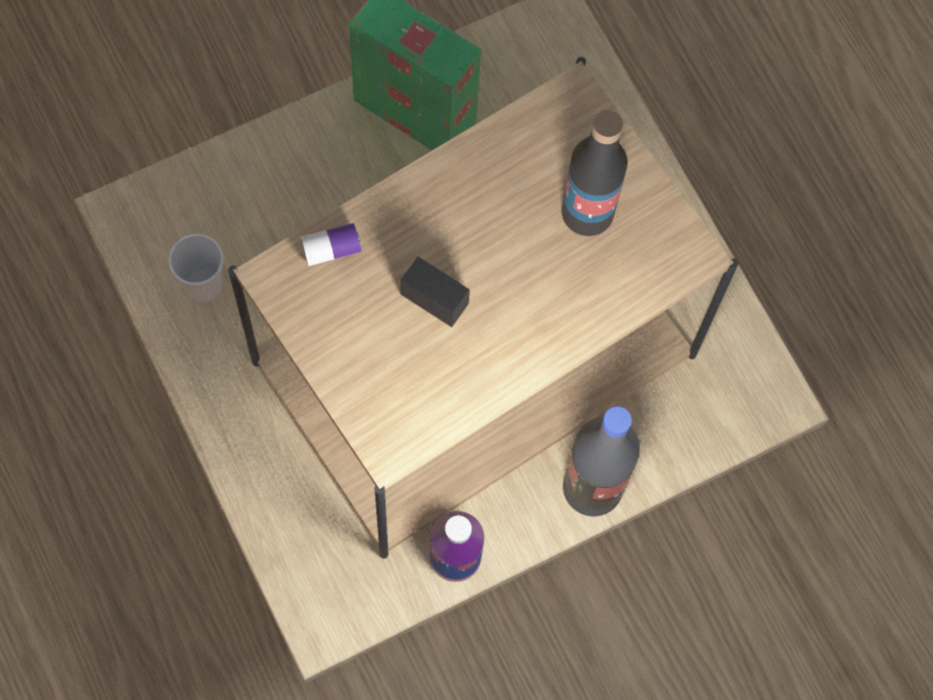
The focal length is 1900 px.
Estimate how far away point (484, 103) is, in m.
2.54
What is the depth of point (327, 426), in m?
2.37
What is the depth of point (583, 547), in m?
2.99
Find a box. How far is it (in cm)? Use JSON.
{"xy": [413, 71], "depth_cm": 232.8}
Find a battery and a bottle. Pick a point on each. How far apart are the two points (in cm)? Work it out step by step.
Battery: at (330, 244), depth ≈ 207.6 cm
Bottle: at (456, 545), depth ≈ 221.0 cm
Gap in the image plane ≈ 37.0 cm
Depth gap = 221.0 - 207.6 = 13.4 cm
Total distance = sqrt(gap in the image plane^2 + depth gap^2) = sqrt(37.0^2 + 13.4^2) = 39.4 cm
